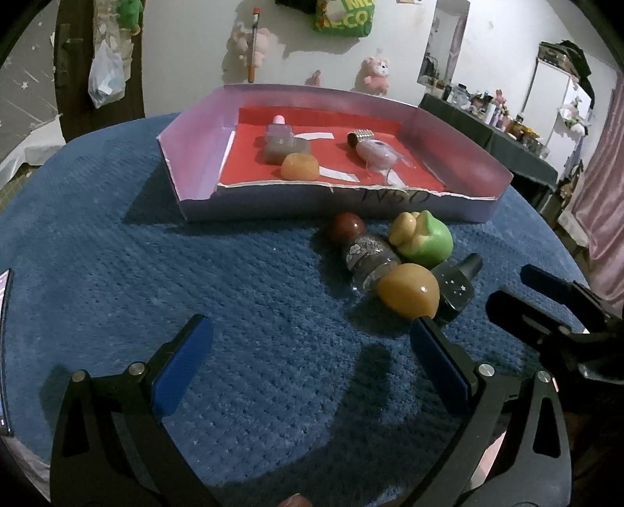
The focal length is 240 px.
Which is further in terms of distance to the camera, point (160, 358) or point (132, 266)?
point (132, 266)

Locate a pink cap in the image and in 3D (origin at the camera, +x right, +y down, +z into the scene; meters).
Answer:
(279, 120), at (-0.042, -0.177, 0.296)

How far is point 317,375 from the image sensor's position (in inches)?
4.17

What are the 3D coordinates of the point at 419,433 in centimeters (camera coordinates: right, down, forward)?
(5.6, 9.3, 8.6)

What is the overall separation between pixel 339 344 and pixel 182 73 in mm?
1565

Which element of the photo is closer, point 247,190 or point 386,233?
point 247,190

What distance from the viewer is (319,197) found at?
0.154 meters

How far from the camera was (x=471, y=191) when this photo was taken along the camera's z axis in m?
0.247

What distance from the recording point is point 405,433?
3.38 inches

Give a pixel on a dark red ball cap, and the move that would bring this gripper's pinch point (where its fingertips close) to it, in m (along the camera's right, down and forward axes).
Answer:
(345, 228), offset (0.023, -0.048, 0.021)

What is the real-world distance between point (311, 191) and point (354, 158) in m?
0.160

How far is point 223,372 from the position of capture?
10.0 cm

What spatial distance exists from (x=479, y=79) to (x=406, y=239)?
208.1cm

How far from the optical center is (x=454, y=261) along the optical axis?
175 mm

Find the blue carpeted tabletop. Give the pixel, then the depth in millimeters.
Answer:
(117, 265), 127 millimeters

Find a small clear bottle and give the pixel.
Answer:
(371, 261)

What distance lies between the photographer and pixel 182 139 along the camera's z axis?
0.493 feet

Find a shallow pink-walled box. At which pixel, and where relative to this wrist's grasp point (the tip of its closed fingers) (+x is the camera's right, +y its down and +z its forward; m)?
(199, 152), offset (-0.103, -0.125, 0.066)

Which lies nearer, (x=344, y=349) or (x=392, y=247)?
(x=344, y=349)

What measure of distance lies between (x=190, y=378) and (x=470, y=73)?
214.6 cm

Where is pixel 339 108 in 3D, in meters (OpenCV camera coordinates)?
(0.044, -0.211, 0.315)

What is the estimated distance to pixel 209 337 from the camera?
101 millimetres
